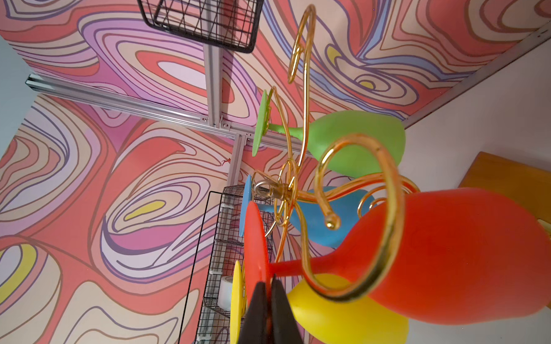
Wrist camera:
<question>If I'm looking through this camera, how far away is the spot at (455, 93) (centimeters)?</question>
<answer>approx. 41.0 cm</answer>
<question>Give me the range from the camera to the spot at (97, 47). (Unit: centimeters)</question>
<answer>approx. 44.3 cm</answer>
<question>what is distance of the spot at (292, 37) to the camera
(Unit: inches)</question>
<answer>approx. 15.0 in</answer>
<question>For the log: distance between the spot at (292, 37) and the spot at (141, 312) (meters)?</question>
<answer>approx. 0.642 m</answer>
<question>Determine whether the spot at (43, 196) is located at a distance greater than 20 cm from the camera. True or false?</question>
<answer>true</answer>
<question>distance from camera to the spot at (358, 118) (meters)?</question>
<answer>approx. 0.248 m</answer>
